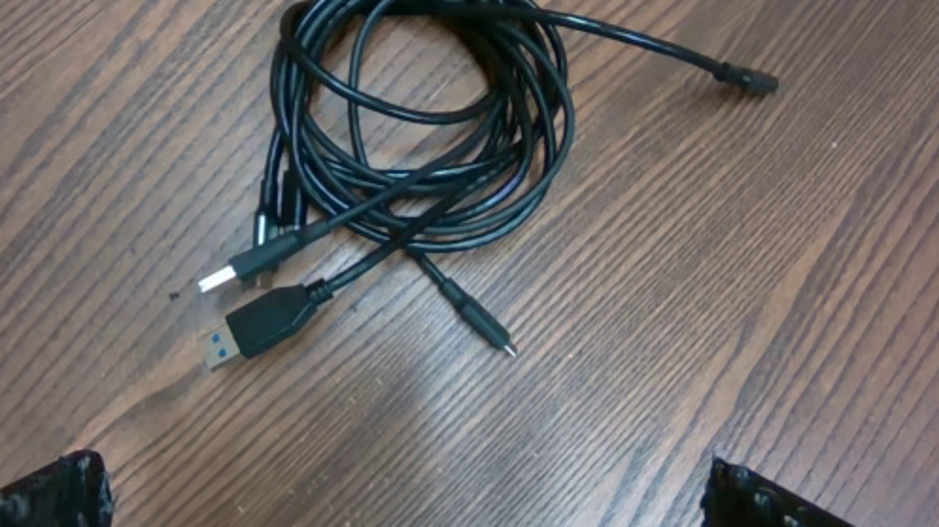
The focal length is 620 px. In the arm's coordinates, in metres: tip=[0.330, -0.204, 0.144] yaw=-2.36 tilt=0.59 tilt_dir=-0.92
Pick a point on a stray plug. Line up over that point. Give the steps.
Stray plug: pixel (749, 76)
Where the gripper would land: (382, 407)
Error right in the picture ≈ 0.153 m
Error up in the picture ≈ 0.138 m
Picture right, in the arm's axes = (cos(yaw), sin(yaw)) = (cos(-2.36), sin(-2.36)) = (-0.710, -0.704)
Picture up, in the arm's axes = (-sin(yaw), cos(yaw)) = (0.704, -0.710)
Move = error right × picture right + error up × picture up = 0.153 × (-0.710, -0.704) + 0.138 × (0.704, -0.710) = (-0.011, -0.206) m
New position = tip + move = (0.330, -0.204) + (-0.011, -0.206) = (0.319, -0.410) m
Distance to move = √((-0.011)² + (-0.206)²) = 0.206 m
Already lined up (within 0.02 m)? 0.206 ≥ 0.02, so no
